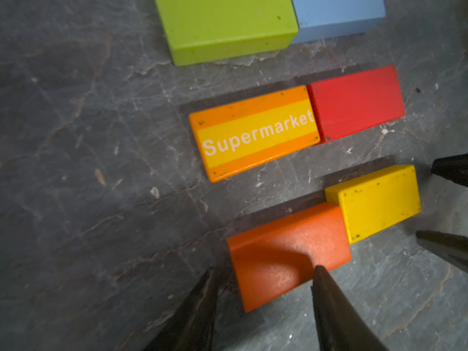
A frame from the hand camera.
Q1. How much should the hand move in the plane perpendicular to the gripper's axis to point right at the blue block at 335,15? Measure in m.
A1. Move the gripper 0.038 metres to the right and 0.109 metres up.

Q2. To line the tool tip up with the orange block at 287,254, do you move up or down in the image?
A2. Up from the camera's view.

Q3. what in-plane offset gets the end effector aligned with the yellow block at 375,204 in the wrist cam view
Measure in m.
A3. The offset is 0.063 metres to the right and 0.021 metres up.

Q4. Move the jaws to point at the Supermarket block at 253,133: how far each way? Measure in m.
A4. The move is 0.005 metres to the left and 0.062 metres up.

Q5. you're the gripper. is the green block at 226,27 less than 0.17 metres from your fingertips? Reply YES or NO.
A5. YES

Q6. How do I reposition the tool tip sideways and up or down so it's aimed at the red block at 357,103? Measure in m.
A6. 0.051 metres to the right and 0.070 metres up, then it's aligned.

